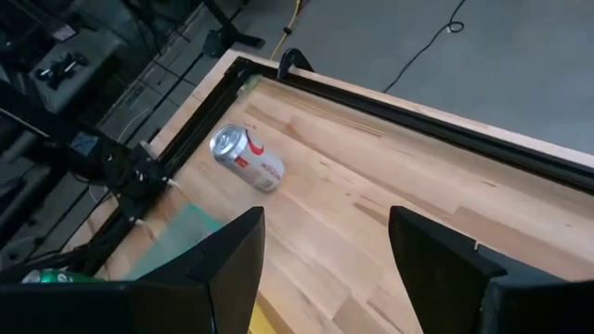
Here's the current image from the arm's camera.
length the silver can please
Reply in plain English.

Estimated 124 mm.

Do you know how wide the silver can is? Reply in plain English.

Around 60 mm across.

